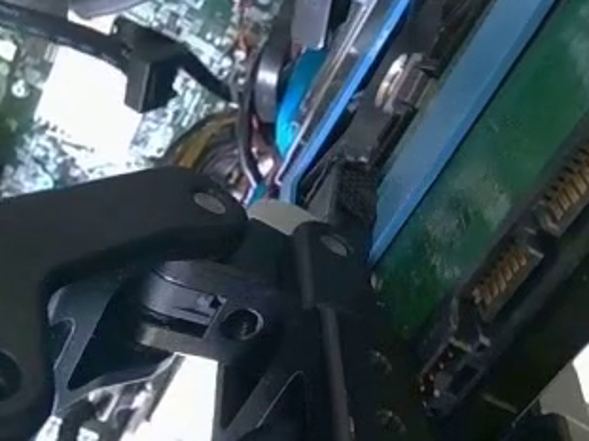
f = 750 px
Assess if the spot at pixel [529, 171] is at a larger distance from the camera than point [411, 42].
Nope
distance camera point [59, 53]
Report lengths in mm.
About 358mm
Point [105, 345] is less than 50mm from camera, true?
Nope
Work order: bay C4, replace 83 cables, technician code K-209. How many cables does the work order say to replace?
83 cables
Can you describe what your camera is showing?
Black gripper fingers reach into what looks like the inside of a computer, with cables, blue strips, a green circuit board with black connectors on the right, and a brightly lit circuit board behind.
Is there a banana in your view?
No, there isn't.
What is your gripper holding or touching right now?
A black cable connector, it seems
